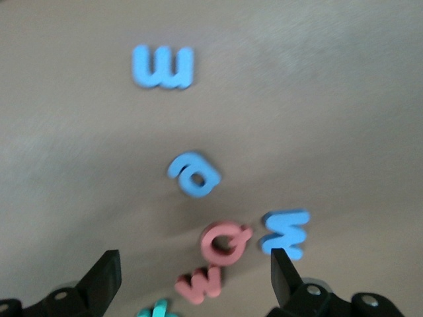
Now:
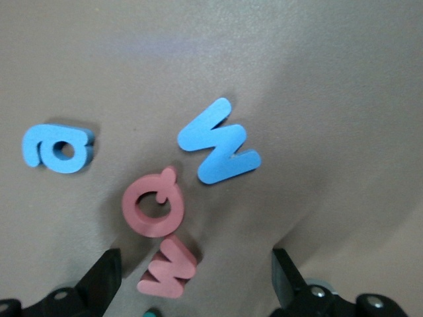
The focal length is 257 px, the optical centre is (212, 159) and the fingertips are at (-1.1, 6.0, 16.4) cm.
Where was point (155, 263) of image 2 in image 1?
[198, 277]
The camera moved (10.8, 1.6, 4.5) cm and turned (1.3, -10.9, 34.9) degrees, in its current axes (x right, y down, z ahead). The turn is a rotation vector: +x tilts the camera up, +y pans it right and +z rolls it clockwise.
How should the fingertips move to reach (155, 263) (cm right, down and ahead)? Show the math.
Same point in image 1: (198, 277)
Lens distortion: small
With the camera's turn undone = (198, 277) rotated by (-1.3, 10.9, -34.9) degrees = (320, 259)
Disparity in x = 320 − 155 = 165 px
Pixels from centre = 320 − 212 = 108 px
Depth = (focal length × move right − pixels from centre × move ahead) / disparity = (257 × 10.8 − 108 × 4.5) / 165 = (2775.6 − 486) / 165 = 2289.6 / 165 = 13.9 cm
Right of the camera = (x − centre x) × depth / focal length = (155 − 212) × 13.9 / 257 = -3.1 cm
Down from the camera = (y − centre y) × depth / focal length = (263 − 159) × 13.9 / 257 = 5.6 cm
Offset = (right, down, depth) − fingertips = (-3.1, 5.6, 13.9) − (-1.1, 6.0, 16.4) = (-2.0, -0.4, -2.5) cm
Between the fingers? maybe
